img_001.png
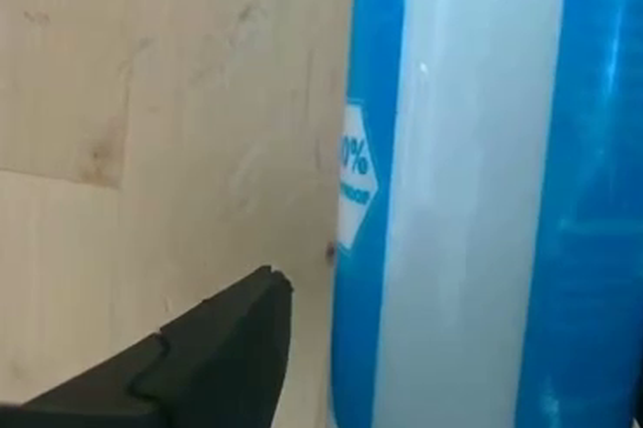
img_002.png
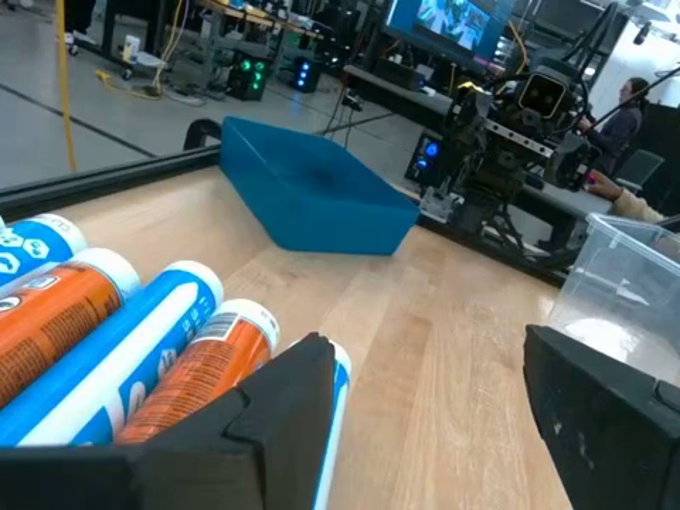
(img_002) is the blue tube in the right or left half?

left

